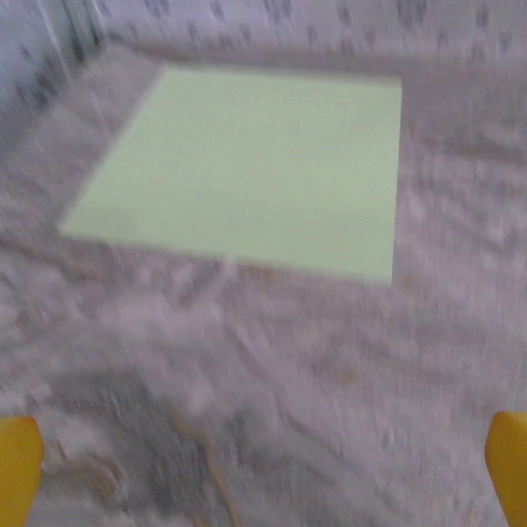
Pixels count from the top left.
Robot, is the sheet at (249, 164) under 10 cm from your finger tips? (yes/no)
no
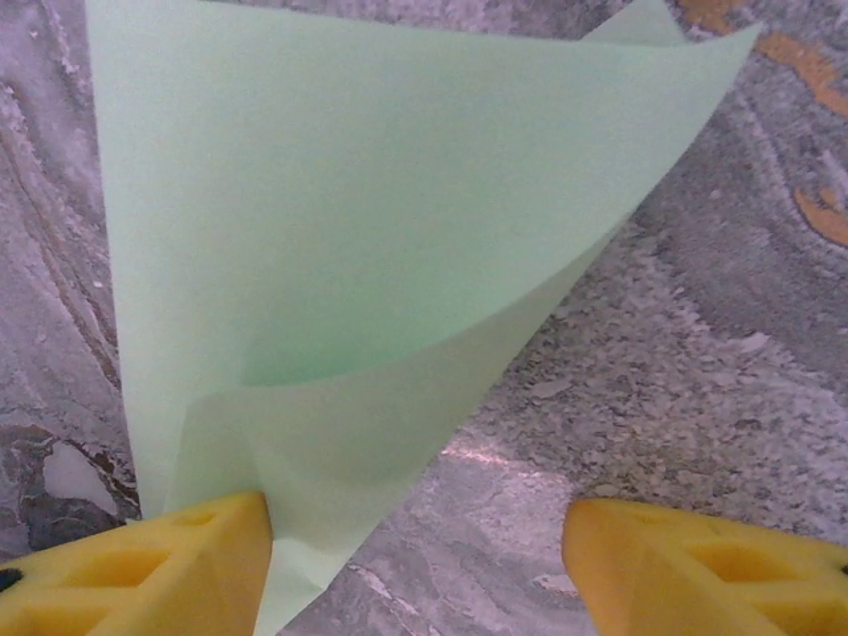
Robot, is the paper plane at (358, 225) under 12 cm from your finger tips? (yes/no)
yes
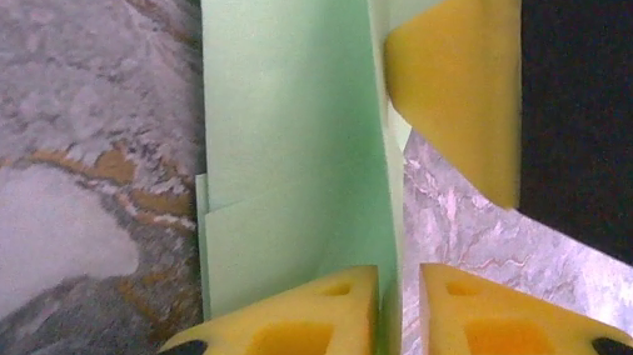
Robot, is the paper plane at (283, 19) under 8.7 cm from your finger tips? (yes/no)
yes
